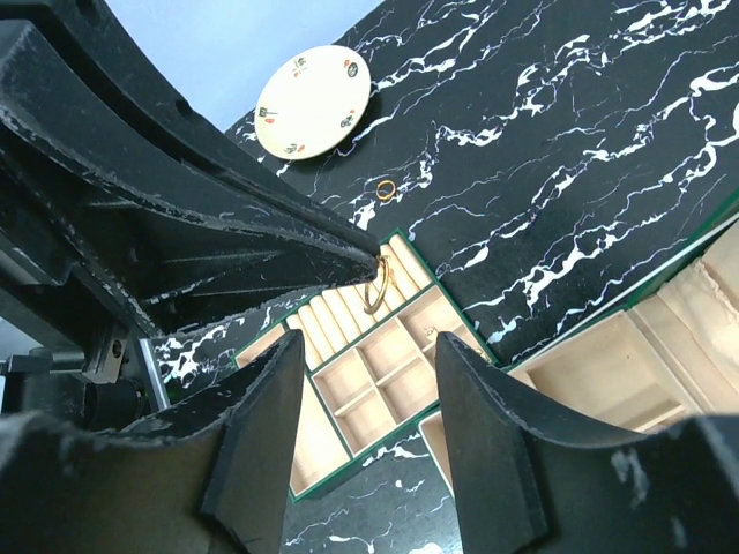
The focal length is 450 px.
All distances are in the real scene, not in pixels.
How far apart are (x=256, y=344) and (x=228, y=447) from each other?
0.403m

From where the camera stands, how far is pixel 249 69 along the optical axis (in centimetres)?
58.1

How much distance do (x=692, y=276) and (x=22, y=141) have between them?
0.306m

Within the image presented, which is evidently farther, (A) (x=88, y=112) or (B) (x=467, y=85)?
(B) (x=467, y=85)

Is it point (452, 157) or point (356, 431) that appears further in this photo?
point (452, 157)

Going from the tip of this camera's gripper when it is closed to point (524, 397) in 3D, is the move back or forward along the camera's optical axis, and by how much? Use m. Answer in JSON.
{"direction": "back", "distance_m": 0.060}

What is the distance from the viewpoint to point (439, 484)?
1.218ft

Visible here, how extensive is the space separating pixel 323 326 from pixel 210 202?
1.037 feet

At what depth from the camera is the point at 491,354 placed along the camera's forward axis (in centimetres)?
36.4

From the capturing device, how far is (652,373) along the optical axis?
32.5 cm

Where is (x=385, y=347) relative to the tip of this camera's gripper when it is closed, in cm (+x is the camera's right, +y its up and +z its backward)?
(1.2, -4.1, -26.6)

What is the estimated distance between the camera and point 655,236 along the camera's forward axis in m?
0.363

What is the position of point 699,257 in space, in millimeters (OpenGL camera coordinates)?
(178, 13, -245)

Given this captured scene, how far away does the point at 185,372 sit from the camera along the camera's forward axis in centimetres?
50.3

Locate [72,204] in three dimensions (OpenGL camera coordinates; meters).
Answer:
(-0.073, 0.019, -0.108)

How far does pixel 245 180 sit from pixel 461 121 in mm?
374

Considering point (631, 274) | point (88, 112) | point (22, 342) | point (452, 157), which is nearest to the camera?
point (88, 112)

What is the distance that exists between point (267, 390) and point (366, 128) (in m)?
0.452

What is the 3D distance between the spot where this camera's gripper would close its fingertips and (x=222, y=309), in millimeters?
55

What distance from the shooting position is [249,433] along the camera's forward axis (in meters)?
0.082

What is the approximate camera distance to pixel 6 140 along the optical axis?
89mm

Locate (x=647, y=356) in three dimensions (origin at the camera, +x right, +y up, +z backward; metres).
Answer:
(0.183, -0.050, -0.301)

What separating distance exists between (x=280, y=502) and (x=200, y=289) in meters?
0.079

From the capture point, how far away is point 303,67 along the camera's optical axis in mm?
551

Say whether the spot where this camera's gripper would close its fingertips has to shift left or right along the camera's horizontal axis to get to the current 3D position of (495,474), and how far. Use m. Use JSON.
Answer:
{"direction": "right", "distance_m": 0.022}

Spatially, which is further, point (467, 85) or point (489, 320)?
point (467, 85)

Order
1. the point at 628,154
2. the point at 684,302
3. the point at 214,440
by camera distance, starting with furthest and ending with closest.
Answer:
the point at 628,154 → the point at 684,302 → the point at 214,440
